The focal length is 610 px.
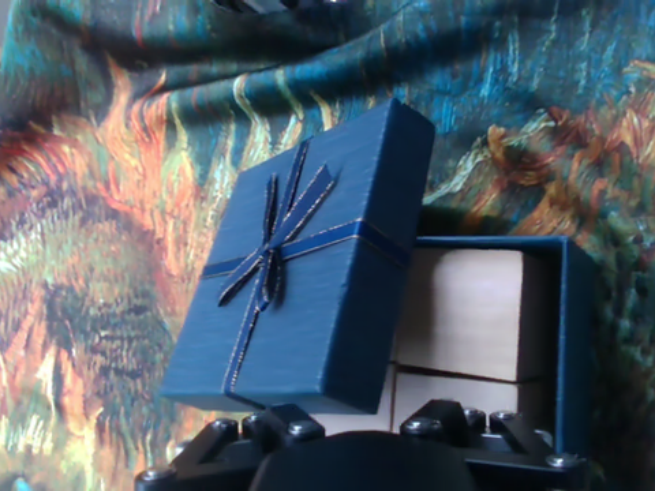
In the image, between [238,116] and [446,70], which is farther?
[238,116]

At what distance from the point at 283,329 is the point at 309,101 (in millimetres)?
190

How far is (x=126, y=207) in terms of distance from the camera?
0.510m

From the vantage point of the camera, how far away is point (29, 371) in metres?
0.540

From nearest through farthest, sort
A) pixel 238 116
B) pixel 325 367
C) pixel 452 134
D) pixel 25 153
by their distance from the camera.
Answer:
pixel 325 367, pixel 452 134, pixel 238 116, pixel 25 153

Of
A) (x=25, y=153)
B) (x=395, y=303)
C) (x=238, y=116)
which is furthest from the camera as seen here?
(x=25, y=153)

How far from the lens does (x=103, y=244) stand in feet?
1.698

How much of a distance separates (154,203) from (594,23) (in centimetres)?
33.8

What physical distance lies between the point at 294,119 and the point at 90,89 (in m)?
0.204

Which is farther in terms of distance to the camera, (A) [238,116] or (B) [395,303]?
(A) [238,116]

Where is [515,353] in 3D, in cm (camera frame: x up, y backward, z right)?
(-4.8, -27.0, 8.3)

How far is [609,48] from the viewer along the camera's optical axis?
32.5 centimetres

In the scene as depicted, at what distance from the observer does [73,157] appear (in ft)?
1.807

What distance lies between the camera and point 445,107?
1.219 feet

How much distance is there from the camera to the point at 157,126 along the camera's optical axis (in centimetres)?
49.3

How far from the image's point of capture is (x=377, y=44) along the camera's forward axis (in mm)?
363

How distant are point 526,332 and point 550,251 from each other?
38mm

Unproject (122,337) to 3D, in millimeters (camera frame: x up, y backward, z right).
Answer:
(-71, -490, -157)

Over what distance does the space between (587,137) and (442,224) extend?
0.092 meters

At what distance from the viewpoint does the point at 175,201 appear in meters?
0.483

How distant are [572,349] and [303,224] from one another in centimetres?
13.8

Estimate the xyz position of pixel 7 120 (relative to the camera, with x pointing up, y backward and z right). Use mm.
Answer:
(103, -533, -264)

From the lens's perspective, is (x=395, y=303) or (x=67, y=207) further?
(x=67, y=207)
